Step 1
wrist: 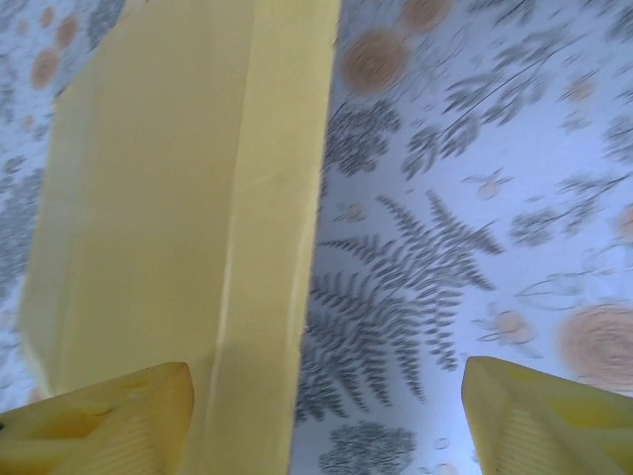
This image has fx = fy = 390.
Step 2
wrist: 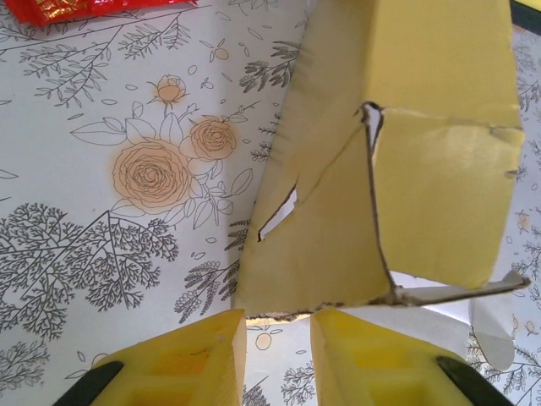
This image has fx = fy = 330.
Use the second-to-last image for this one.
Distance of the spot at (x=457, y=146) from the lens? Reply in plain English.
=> Looking through the camera, the spot at (x=457, y=146) is about 20.8cm away.
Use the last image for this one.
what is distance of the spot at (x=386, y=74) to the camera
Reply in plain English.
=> The camera is separated from the spot at (x=386, y=74) by 6.2cm.
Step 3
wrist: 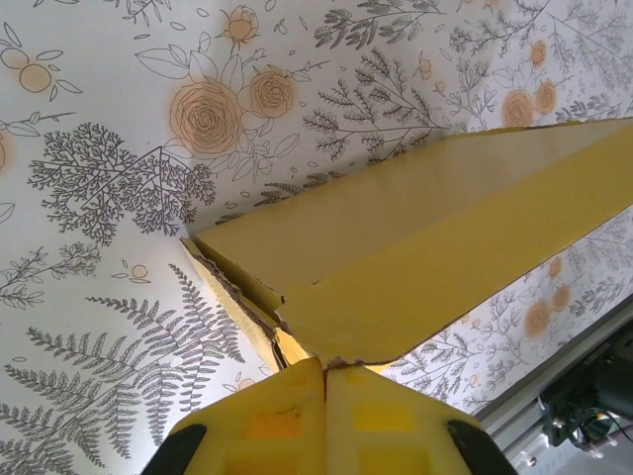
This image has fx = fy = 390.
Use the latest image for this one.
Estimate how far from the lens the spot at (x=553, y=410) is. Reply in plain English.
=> The z-distance from the camera to the spot at (x=553, y=410) is 40.9cm.
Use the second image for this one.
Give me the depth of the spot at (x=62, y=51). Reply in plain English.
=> The depth at the spot at (x=62, y=51) is 17.9cm.
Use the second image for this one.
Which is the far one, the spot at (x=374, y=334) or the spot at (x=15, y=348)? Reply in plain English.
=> Between the spot at (x=374, y=334) and the spot at (x=15, y=348), the object deeper in the scene is the spot at (x=15, y=348).
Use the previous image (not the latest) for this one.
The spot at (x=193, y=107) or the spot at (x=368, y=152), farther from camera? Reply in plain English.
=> Of the two, the spot at (x=193, y=107) and the spot at (x=368, y=152), the farther is the spot at (x=193, y=107).
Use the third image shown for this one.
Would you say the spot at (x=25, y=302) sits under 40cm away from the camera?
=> Yes
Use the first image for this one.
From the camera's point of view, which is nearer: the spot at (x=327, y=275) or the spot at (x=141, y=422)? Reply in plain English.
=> Looking at the spot at (x=327, y=275) and the spot at (x=141, y=422), the camera sits closer to the spot at (x=141, y=422).
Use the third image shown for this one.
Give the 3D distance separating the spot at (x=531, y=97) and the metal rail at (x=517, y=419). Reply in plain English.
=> Taking depth into account, the spot at (x=531, y=97) and the metal rail at (x=517, y=419) are 31.8cm apart.
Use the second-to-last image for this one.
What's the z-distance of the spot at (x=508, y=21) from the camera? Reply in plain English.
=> The spot at (x=508, y=21) is at a depth of 6.7cm.
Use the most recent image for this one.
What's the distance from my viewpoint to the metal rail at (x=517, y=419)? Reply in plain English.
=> Along the camera's viewing axis, the metal rail at (x=517, y=419) is 39.5cm out.
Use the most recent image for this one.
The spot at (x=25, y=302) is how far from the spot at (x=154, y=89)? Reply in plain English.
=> Straight-line distance, the spot at (x=154, y=89) to the spot at (x=25, y=302): 12.3cm.
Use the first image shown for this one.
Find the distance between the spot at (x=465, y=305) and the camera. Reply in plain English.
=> The spot at (x=465, y=305) appears at a camera distance of 19.6cm.
